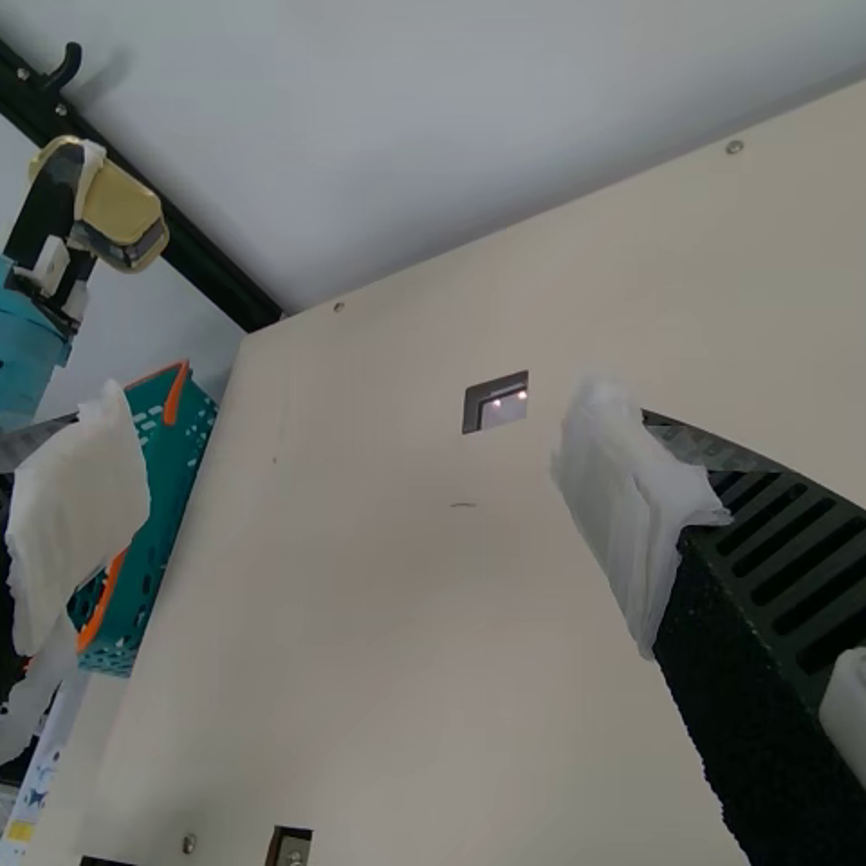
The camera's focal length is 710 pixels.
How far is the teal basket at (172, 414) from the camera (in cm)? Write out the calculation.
True span ≈ 37.0 cm
Edges: (99, 670), (181, 364)
Span in pixels = √((181 - 99)² + (670 - 364)²) = 317 px
Distance from the camera = focal length · true span / span in pixels = 710 · 37.0 / 317 = 82.9 cm
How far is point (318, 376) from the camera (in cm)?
77.9
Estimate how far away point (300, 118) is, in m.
0.713
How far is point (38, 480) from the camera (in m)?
0.089
